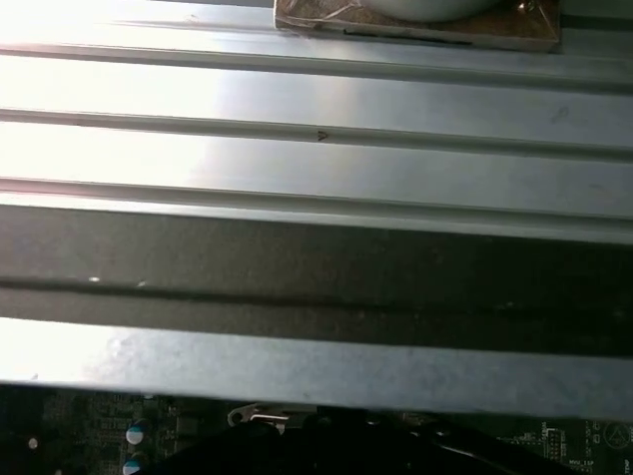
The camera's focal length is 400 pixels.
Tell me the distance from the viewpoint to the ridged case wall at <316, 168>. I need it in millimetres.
Around 221 mm.

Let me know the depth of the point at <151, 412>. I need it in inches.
Around 7.2 in.

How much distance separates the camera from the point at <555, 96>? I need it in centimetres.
Around 22.8 cm.

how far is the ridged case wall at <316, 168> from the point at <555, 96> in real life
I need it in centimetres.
Around 14.5 cm.

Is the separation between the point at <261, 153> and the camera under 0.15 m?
No.

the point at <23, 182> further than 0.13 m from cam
Yes.

